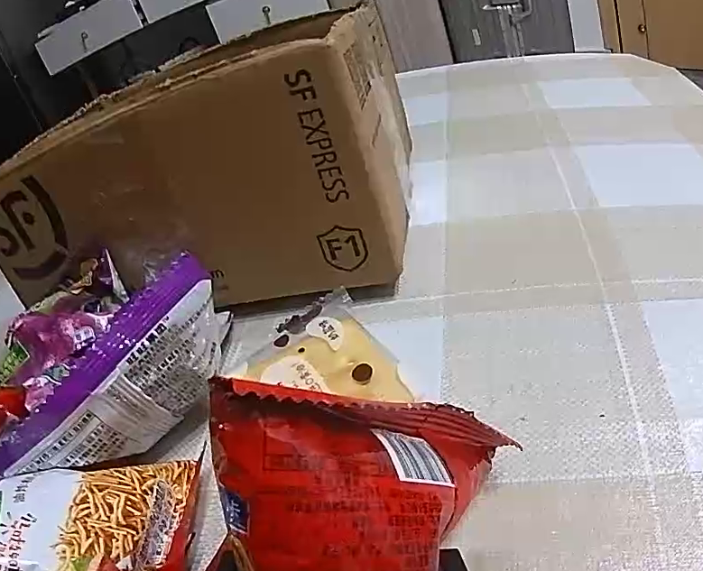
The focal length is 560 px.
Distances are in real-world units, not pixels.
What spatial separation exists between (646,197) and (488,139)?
0.136 metres

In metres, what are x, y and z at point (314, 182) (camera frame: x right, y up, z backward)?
(-0.015, 0.042, -0.223)

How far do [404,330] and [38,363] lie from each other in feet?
0.537

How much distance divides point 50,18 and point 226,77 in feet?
7.914

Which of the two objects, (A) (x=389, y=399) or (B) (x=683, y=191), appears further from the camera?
(B) (x=683, y=191)

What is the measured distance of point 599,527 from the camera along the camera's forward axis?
5.79 inches

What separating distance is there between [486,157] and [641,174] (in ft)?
0.336

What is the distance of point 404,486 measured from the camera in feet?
0.284

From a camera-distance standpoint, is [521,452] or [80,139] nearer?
[521,452]

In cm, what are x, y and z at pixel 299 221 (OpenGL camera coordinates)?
(-2.2, 2.8, -23.6)

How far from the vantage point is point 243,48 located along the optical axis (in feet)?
1.172

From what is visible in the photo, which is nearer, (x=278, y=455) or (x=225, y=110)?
(x=278, y=455)

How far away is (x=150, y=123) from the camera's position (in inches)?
8.41

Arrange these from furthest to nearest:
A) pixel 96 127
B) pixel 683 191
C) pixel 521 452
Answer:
1. pixel 683 191
2. pixel 96 127
3. pixel 521 452

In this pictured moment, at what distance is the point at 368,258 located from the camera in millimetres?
244

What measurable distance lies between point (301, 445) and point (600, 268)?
197 millimetres

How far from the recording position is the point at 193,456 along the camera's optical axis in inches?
7.87

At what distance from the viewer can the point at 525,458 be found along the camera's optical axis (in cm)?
17.4

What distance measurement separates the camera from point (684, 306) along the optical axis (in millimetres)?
209

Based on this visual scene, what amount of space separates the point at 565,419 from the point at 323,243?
124mm

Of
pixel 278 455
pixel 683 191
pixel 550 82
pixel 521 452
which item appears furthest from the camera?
pixel 550 82

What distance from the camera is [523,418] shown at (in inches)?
7.35

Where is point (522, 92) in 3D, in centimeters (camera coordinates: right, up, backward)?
(14.7, 17.7, -45.3)
